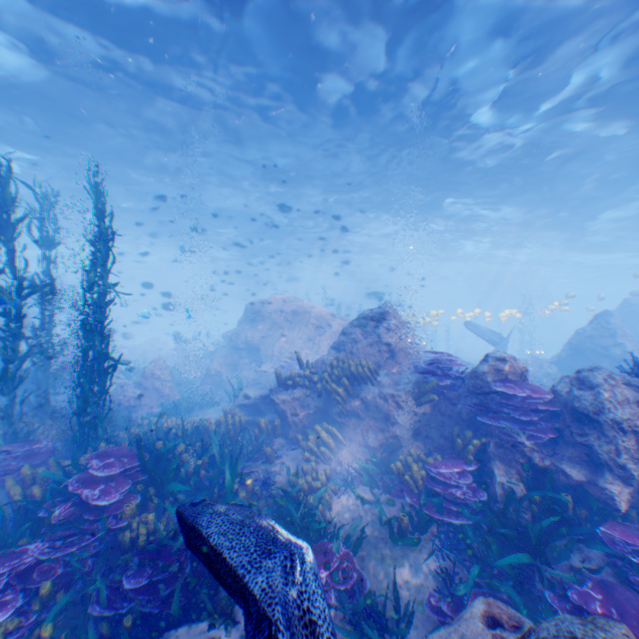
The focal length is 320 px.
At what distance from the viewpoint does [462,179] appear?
61.9 feet

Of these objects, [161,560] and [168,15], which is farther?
[168,15]

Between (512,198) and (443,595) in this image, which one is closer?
(443,595)

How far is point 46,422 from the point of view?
10.2 m

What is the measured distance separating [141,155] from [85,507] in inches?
709

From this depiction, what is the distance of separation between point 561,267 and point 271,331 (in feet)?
150

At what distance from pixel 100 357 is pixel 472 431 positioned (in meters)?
8.79

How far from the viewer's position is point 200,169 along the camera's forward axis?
1866 centimetres

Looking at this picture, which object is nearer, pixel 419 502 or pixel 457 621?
pixel 457 621

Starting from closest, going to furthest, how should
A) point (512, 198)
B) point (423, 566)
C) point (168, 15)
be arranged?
point (423, 566) < point (168, 15) < point (512, 198)

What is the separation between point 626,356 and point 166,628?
1971cm

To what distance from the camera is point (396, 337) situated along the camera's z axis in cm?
968

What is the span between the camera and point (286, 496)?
263 inches

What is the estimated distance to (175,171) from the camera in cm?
1902

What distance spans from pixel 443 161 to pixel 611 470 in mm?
15923

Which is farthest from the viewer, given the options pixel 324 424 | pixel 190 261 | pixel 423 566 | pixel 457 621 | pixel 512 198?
pixel 190 261

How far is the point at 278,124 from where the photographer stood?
14125 mm

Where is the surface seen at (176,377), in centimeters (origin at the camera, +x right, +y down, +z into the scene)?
(-893, 364, 1991)

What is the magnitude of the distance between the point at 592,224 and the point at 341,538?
32.1m

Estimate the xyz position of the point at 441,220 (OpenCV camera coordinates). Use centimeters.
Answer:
(1008, -819, 2634)

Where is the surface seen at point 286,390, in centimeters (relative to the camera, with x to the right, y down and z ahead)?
(-94, 201, 902)

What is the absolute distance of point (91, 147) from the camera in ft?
54.4

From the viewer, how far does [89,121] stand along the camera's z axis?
565 inches
